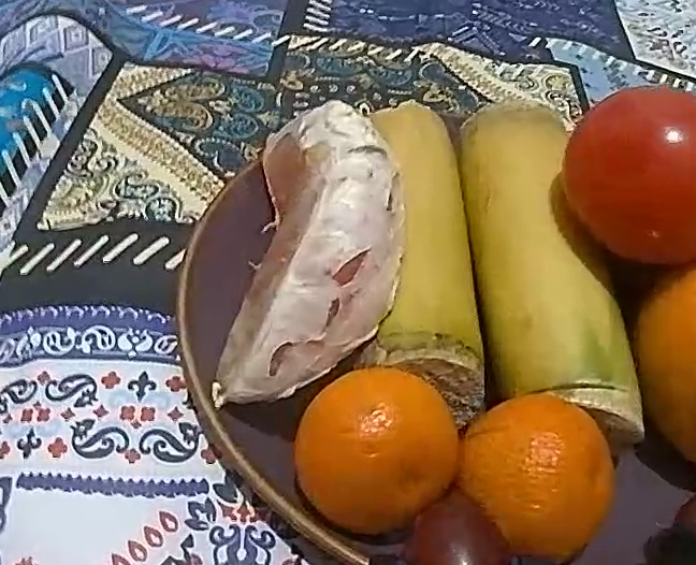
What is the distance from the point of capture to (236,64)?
0.308 m

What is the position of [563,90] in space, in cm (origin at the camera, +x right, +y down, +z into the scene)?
(11.1, -10.7, 33.5)

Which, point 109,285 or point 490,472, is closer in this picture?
point 490,472

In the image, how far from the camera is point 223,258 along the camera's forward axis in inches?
7.25

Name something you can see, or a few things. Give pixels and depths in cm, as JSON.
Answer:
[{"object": "pomelo wedge", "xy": [320, 252], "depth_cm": 13.7}, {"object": "brown plate", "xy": [249, 424], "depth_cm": 14.8}, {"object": "tomato", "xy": [651, 176], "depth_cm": 14.4}]

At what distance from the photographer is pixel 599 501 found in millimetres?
126

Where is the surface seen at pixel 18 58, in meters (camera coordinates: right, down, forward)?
(-0.144, -0.101, 0.249)

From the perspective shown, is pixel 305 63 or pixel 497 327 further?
pixel 305 63

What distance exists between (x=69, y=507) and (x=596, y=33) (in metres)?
0.399

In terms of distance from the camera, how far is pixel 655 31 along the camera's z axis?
16.19 inches

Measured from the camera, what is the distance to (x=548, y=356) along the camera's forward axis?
0.495 feet

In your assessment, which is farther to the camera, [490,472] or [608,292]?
[608,292]

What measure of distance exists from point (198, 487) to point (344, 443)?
4.6cm

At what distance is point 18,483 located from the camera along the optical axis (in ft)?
0.474

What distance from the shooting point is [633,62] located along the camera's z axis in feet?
1.250

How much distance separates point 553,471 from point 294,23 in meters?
0.301

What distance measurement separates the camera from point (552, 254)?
0.167 meters

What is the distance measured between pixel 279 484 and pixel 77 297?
0.091 metres
